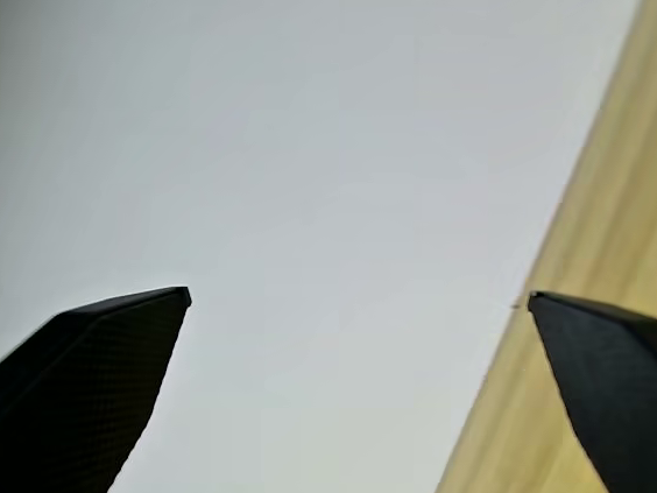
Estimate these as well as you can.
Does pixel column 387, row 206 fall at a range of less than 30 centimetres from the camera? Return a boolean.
false

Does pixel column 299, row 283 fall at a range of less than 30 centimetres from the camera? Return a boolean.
false

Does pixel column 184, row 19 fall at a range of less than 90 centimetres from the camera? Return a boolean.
true

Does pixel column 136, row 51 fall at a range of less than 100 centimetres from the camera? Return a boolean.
true

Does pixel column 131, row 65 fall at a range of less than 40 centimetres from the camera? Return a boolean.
false

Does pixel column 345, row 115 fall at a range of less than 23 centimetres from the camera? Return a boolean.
false

